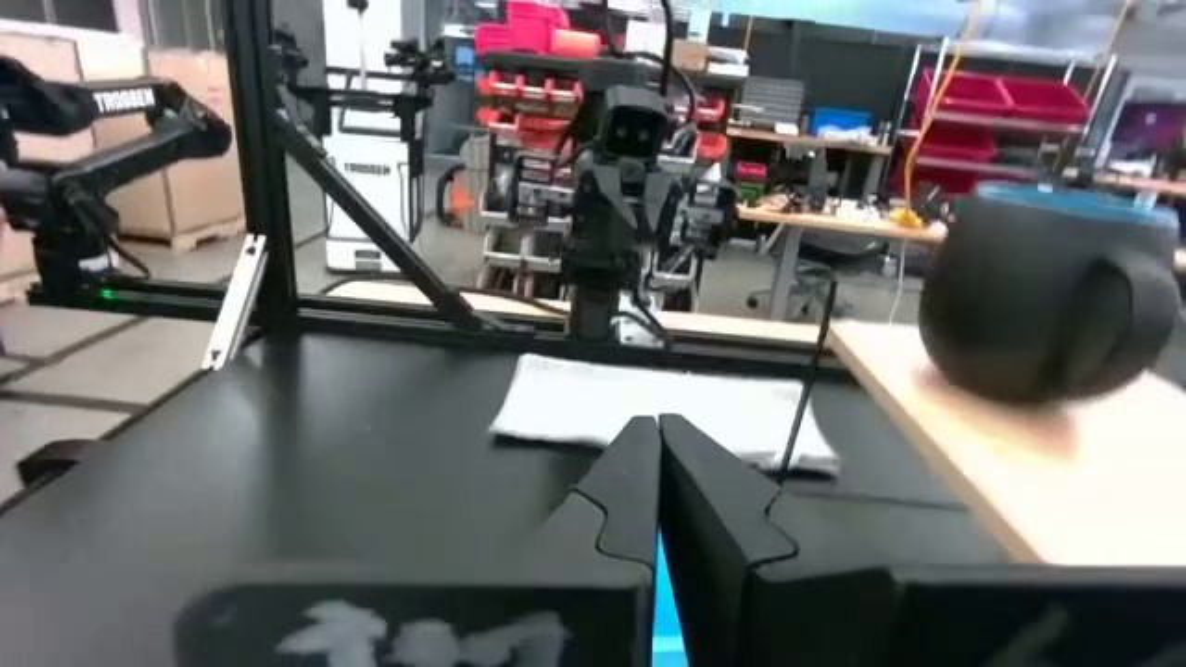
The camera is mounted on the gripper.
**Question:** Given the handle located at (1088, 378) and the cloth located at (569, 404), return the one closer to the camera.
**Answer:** handle

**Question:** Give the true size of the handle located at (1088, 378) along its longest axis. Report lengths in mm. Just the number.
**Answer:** 62

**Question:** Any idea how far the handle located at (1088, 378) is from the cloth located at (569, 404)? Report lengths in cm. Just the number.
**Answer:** 38.9

